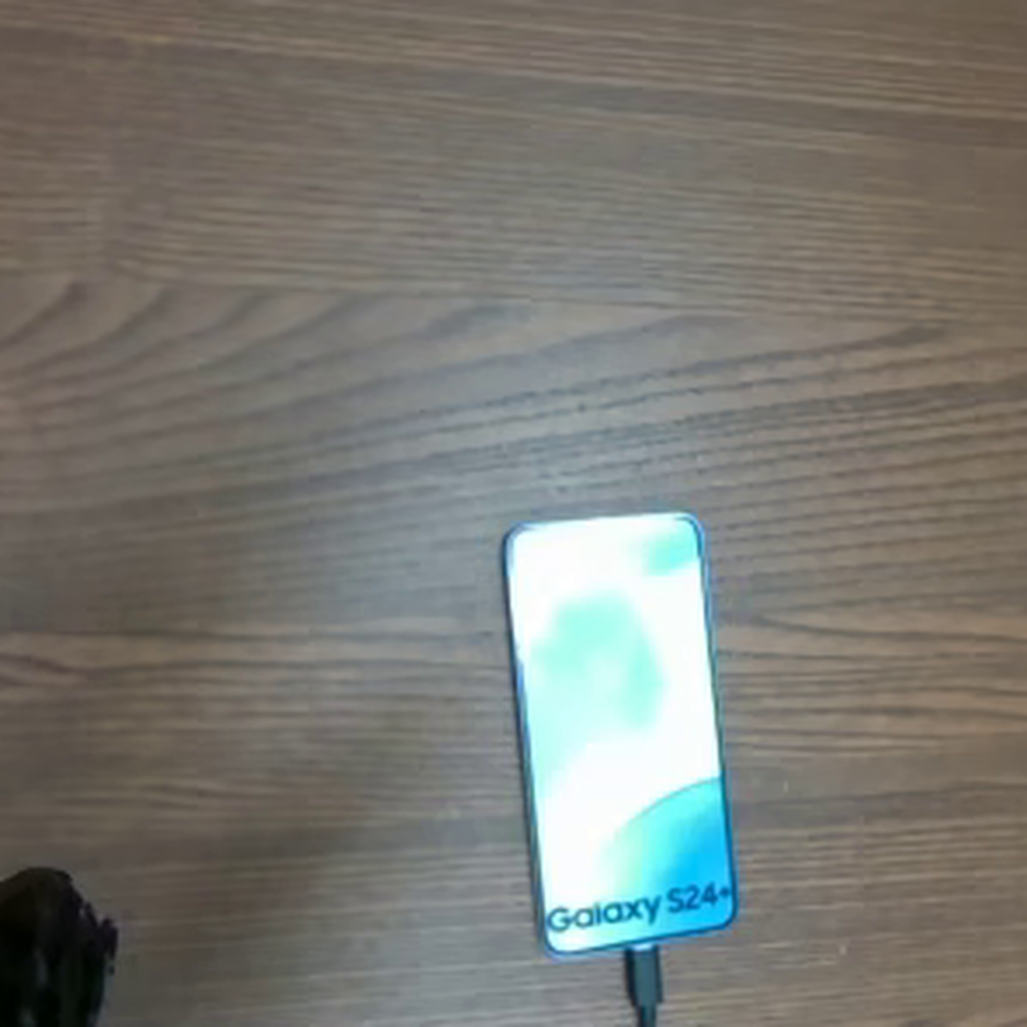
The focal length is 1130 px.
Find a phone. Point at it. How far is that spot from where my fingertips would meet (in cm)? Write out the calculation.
Where the fingertips would meet: pixel (633, 936), depth ≈ 9.5 cm
Phone: pixel (608, 581), depth ≈ 42.4 cm
Ahead = object depth - fingertip depth = 42.4 - 9.5 = 32.9 cm
Right of the fingertips ≈ -1.3 cm
Down from the fingertips ≈ -1.7 cm
Straight-line distance = √(ahead² + right² + down²) = √(32.9² + (-1.3)² + (-1.7)²) = 33.0 cm
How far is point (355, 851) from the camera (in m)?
0.400
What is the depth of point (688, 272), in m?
0.451
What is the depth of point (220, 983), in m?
0.386
